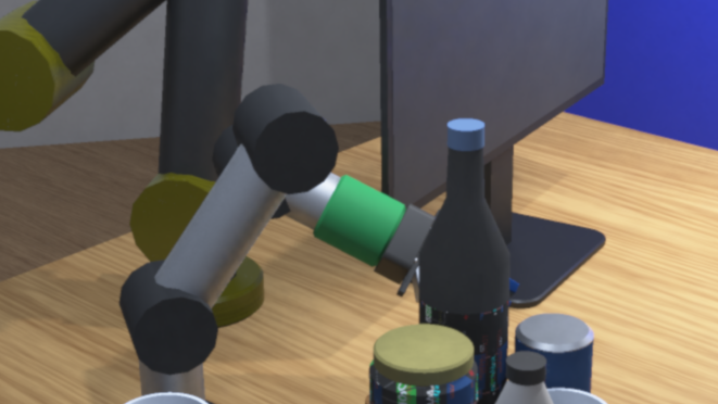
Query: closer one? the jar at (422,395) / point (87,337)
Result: The jar at (422,395).
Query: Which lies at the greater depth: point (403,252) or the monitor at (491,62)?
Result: The monitor at (491,62).
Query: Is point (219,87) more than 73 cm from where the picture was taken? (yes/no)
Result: Yes.
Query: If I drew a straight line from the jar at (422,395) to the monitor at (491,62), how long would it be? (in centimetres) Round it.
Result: Approximately 51 cm.
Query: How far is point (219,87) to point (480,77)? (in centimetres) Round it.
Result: Approximately 27 cm.
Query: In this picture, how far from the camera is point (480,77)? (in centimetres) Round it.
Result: Approximately 149 cm.
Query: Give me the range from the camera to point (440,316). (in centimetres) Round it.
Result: Approximately 119 cm.
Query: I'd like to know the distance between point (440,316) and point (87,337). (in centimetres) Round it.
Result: Approximately 45 cm.
